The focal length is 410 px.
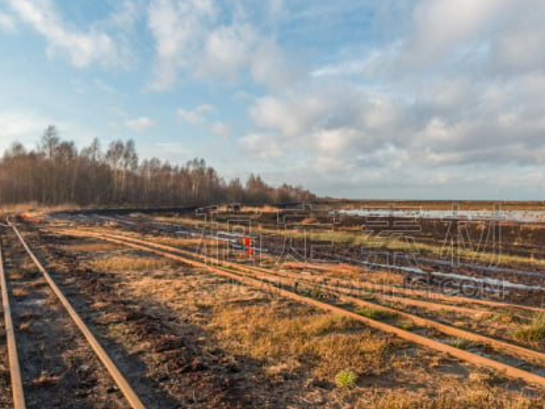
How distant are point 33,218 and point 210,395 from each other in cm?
5611

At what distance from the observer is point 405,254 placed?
2374cm

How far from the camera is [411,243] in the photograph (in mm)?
28376

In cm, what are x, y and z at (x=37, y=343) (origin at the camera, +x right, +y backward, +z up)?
(-435, -853, -276)

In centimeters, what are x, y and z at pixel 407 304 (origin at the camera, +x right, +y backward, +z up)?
(393, -1098, -291)

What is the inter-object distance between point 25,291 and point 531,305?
15.2 metres

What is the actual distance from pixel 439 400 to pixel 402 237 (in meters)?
29.5

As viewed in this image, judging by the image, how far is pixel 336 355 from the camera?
7189 mm

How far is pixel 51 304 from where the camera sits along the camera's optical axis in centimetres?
1183

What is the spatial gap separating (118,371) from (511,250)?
26217 millimetres

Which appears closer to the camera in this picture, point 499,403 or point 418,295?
point 499,403

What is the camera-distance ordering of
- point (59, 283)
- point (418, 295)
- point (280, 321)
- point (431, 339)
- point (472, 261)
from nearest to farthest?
point (431, 339) < point (280, 321) < point (418, 295) < point (59, 283) < point (472, 261)

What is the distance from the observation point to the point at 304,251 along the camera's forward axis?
24674mm

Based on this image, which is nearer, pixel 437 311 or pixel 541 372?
pixel 541 372

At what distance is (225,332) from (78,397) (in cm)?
333

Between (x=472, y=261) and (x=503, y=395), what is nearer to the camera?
(x=503, y=395)

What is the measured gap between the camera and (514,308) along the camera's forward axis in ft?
33.6

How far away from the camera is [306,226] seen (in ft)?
142

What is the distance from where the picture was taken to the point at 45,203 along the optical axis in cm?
8661

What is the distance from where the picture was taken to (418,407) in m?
5.03

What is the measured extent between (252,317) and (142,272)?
27.1 feet

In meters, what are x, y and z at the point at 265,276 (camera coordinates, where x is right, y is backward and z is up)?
(-0.10, -15.24, -2.79)

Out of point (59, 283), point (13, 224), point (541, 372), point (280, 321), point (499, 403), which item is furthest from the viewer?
point (13, 224)
